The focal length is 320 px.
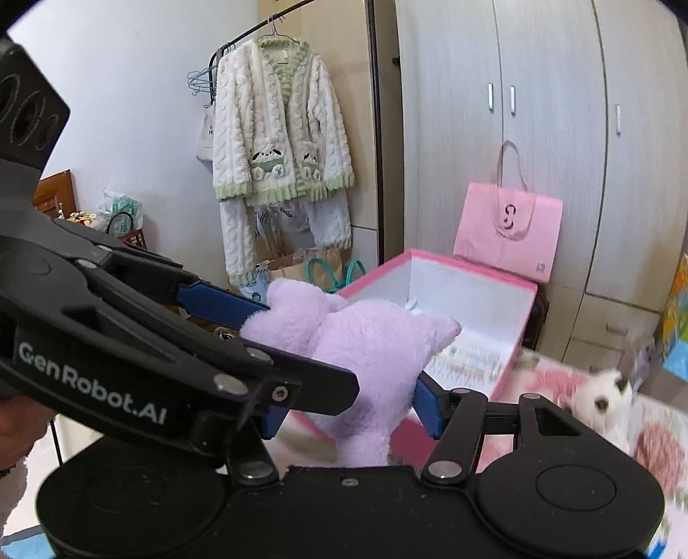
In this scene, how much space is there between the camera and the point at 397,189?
1233mm

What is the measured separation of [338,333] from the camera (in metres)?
0.146

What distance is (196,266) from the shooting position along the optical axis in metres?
1.557

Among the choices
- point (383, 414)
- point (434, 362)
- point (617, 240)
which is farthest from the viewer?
point (617, 240)

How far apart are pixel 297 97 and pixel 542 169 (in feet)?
2.901

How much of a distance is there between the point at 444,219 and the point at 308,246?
2.488 feet

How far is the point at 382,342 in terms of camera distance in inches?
5.52

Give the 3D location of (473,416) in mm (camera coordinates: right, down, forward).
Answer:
(35, 31, 81)

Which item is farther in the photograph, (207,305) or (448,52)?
(448,52)

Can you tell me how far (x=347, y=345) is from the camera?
14.1 cm

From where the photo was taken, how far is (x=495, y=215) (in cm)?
87.1

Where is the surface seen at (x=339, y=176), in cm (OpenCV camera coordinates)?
(-3.5, -49.7, 117.2)

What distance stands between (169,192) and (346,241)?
904 millimetres

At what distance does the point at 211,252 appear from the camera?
160.8 cm

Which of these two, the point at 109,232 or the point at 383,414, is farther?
the point at 109,232

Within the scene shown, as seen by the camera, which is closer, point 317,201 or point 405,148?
point 405,148

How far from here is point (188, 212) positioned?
1.430 m

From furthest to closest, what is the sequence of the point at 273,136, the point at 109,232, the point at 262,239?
the point at 262,239 → the point at 109,232 → the point at 273,136

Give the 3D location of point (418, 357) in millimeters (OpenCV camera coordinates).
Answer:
(31, 24, 139)

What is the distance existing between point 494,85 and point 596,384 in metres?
0.926

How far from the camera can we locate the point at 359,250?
1.464 meters

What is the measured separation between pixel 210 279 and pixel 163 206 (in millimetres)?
494

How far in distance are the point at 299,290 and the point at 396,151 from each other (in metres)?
1.178
